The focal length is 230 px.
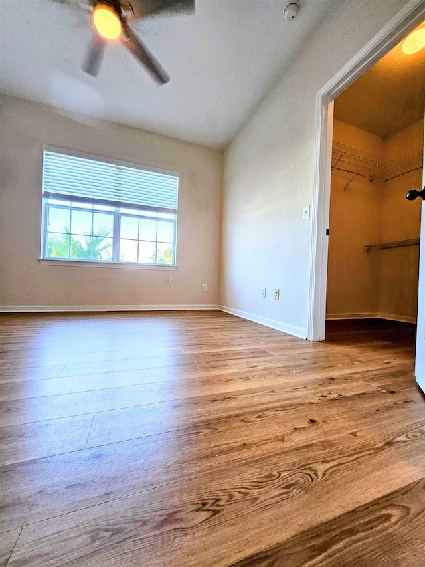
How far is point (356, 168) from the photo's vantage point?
3123 mm

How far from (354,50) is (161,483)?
8.42 ft

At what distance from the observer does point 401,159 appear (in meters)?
3.07

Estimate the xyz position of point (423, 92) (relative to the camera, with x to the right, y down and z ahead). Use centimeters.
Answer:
(234, -212, 250)

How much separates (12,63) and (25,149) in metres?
0.79

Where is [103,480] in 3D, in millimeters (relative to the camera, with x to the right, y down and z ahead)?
(-255, 461, 526)

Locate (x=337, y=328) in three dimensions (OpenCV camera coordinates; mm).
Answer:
(1363, 484, 2451)

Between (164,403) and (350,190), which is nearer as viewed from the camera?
(164,403)

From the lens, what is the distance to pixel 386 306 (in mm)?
3209

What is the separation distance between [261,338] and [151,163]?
9.45ft

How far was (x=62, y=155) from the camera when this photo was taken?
2.87 meters

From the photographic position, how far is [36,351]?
140cm

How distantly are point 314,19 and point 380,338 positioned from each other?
2.69 metres

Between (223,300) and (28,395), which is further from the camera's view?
(223,300)

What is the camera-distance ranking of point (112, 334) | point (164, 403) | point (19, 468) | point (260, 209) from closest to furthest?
point (19, 468), point (164, 403), point (112, 334), point (260, 209)

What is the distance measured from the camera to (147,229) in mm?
3299

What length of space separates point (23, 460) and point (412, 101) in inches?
166

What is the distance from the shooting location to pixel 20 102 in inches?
106

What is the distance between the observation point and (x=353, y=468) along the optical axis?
1.91 ft

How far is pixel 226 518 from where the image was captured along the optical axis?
449 millimetres

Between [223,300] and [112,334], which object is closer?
[112,334]

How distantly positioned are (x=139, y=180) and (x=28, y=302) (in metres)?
2.14

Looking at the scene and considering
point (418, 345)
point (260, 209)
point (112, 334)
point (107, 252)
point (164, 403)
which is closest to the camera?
point (164, 403)
